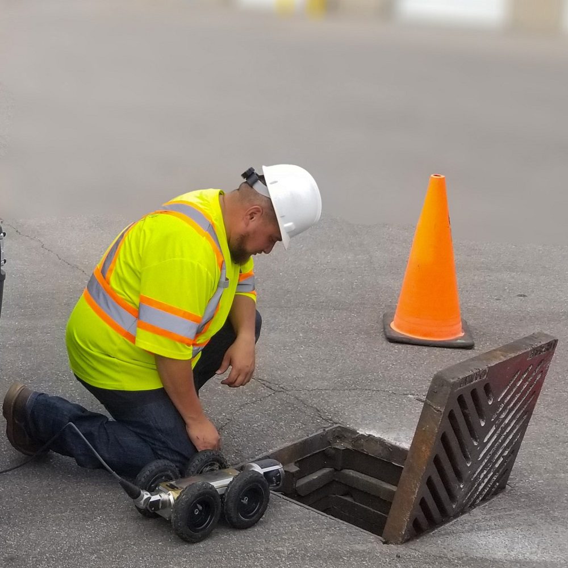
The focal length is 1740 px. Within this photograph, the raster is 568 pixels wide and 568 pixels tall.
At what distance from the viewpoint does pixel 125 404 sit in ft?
23.2

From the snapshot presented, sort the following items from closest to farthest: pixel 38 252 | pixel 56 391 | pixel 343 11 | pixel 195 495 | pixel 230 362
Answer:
pixel 195 495
pixel 230 362
pixel 56 391
pixel 38 252
pixel 343 11

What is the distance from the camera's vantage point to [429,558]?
21.0ft

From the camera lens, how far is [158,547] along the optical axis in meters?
6.35

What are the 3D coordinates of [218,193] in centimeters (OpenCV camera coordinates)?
(-27, -37, 712)

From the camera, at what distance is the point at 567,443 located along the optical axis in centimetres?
835

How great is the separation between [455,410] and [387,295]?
6001 mm

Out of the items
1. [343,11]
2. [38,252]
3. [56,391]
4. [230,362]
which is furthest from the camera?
[343,11]

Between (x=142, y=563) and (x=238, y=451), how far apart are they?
1800mm

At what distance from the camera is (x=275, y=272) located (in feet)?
42.4

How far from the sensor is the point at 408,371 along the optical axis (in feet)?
32.2

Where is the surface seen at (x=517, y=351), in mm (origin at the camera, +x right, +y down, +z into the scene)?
(887, 256, 6605)

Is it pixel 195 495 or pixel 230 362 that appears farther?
pixel 230 362

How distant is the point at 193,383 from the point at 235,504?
26.4 inches

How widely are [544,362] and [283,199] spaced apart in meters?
1.25

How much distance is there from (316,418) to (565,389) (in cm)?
169

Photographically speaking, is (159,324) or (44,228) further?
(44,228)

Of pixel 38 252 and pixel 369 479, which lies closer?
pixel 369 479

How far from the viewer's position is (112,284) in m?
6.94

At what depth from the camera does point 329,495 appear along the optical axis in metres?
8.47

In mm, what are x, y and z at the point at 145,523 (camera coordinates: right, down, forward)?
(-529, 916, 6656)

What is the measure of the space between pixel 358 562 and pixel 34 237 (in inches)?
324

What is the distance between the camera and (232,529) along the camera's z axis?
662 cm
